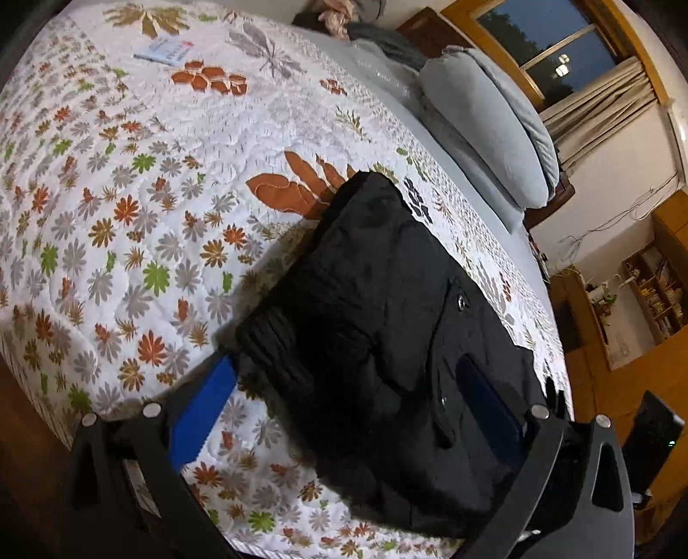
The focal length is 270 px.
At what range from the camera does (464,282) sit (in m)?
0.21

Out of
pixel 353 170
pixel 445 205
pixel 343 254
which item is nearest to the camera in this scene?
pixel 343 254

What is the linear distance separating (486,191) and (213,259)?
1089mm

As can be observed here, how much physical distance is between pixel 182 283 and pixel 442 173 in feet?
2.31

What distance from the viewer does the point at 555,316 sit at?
2.02 metres

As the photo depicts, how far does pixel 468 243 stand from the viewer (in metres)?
0.51

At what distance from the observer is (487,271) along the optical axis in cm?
52.2

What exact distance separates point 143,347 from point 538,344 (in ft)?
2.71

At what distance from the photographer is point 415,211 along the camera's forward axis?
34.8 cm

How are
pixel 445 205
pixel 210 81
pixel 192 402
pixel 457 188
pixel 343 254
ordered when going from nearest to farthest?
1. pixel 192 402
2. pixel 343 254
3. pixel 210 81
4. pixel 445 205
5. pixel 457 188

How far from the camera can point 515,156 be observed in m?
0.79

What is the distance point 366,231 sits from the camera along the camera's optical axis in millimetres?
149

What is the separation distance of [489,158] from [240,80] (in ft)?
3.12

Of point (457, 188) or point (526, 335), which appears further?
point (457, 188)

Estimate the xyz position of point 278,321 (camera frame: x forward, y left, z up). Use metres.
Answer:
(0.110, 0.028, -0.018)

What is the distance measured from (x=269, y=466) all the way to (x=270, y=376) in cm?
4.4

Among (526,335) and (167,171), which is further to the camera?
(526,335)

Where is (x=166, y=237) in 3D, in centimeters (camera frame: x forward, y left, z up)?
(10.1, 8.1, 2.0)

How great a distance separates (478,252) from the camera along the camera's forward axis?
53.1 cm

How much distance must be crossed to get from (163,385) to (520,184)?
1.18m

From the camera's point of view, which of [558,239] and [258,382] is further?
[558,239]

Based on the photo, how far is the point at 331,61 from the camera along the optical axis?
1.722 feet

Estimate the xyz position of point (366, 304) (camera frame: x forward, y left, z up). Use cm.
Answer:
(12.5, -1.0, -1.2)
